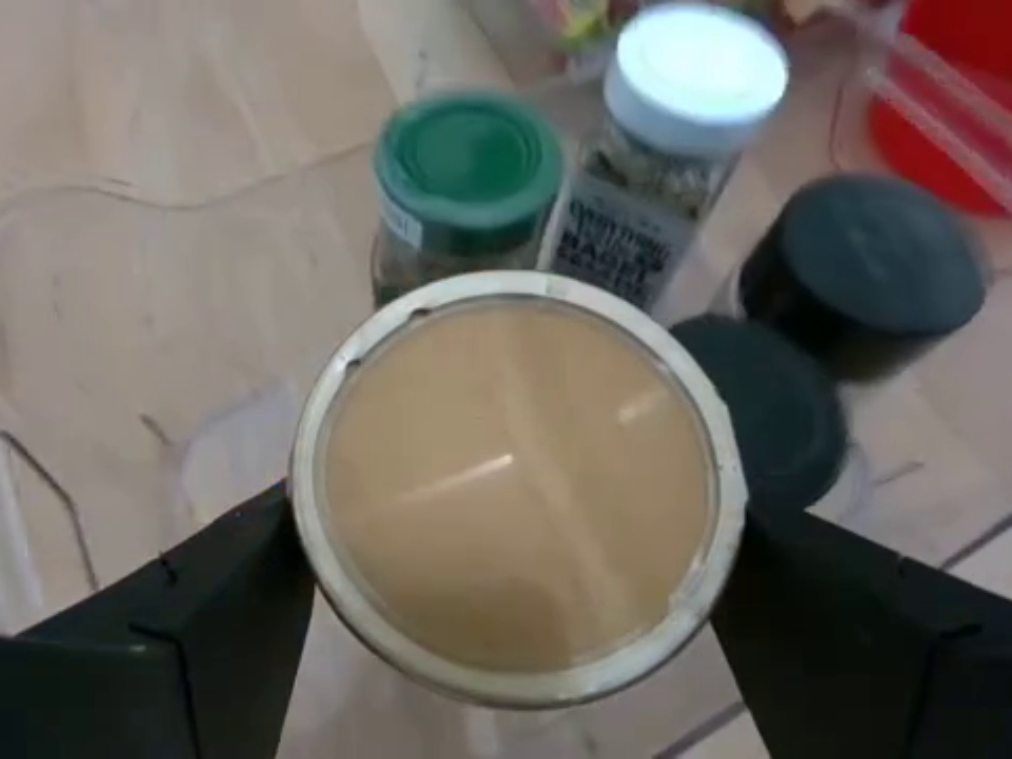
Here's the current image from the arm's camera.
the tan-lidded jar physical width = 6 cm
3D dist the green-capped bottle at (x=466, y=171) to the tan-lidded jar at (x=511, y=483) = 9 cm
